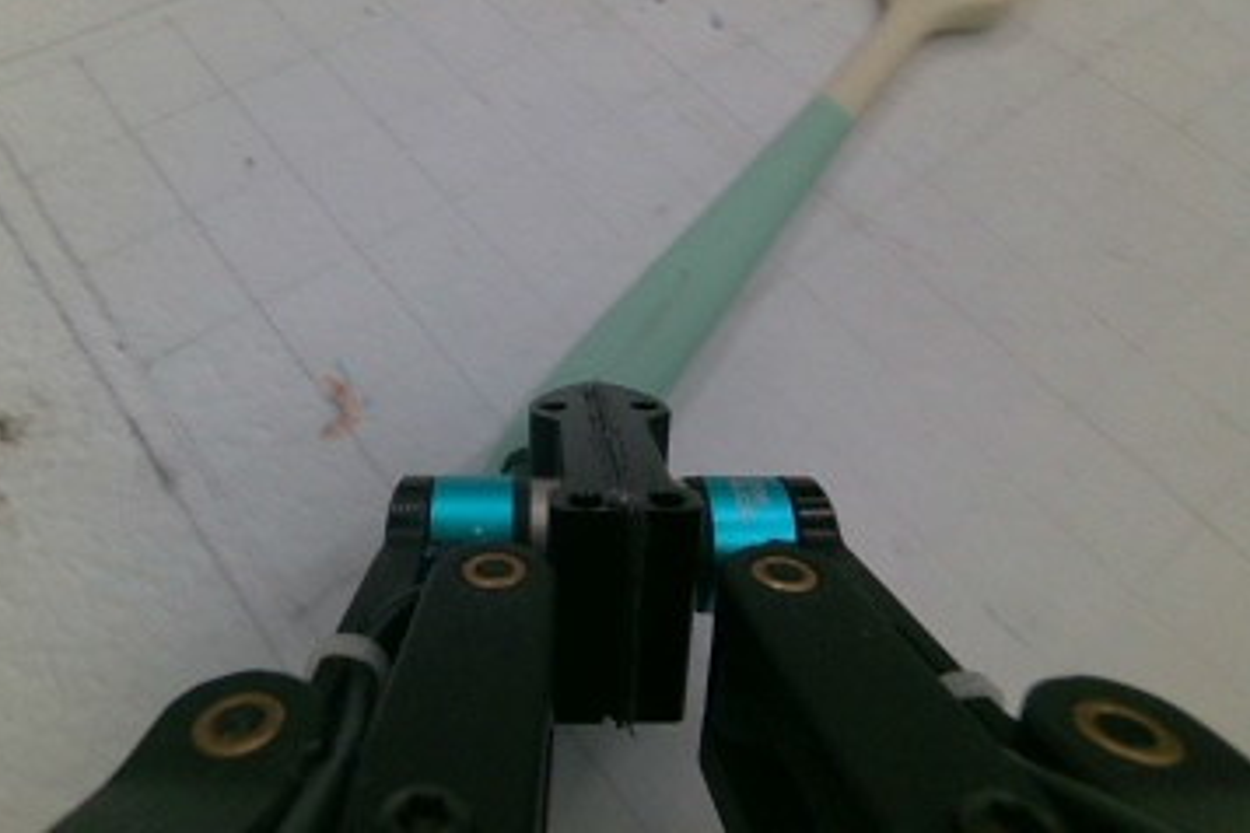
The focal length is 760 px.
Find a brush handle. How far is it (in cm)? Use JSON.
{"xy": [635, 351], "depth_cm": 12.4}
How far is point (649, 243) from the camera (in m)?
0.135
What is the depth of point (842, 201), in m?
0.143
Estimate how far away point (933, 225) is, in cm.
14.2
